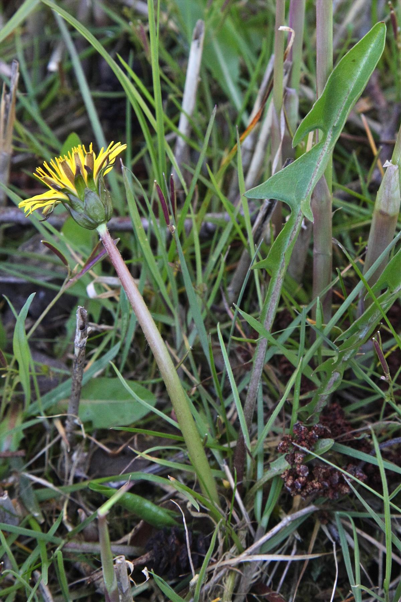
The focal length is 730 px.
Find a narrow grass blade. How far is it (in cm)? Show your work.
Pixel: (234, 390)
Edge pixels: (217, 325), (249, 448)
Size in the image = sqrt((249 - 217)**2 + (448 - 325)**2) = 127 px
Real size ~ 3.4 cm
Depth = focal length * real size / size in the image = 730 * 3.4 / 127 = 19.5 cm
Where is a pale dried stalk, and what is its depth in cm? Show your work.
Pixel: (189, 93)
Edge pixels: (176, 183), (200, 19)
Size in the image = sqrt((200 - 176)**2 + (183 - 19)**2) = 166 px
Real size ~ 5.8 cm
Depth = focal length * real size / size in the image = 730 * 5.8 / 166 = 25.5 cm
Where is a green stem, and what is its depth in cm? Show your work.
Pixel: (164, 368)
Edge pixels: (104, 225), (217, 502)
Size in the image = sqrt((217 - 104)**2 + (502 - 225)**2) = 299 px
Real size ~ 7.7 cm
Depth = focal length * real size / size in the image = 730 * 7.7 / 299 = 18.8 cm
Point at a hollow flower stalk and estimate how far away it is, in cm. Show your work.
Pixel: (94, 214)
Edge pixels: (64, 157), (218, 500)
Size in the image = sqrt((218 - 64)**2 + (500 - 157)**2) = 376 px
Real size ~ 9.4 cm
Depth = focal length * real size / size in the image = 730 * 9.4 / 376 = 18.2 cm
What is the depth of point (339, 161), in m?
0.284
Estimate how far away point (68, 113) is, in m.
0.322
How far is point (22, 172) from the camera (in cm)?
30.9
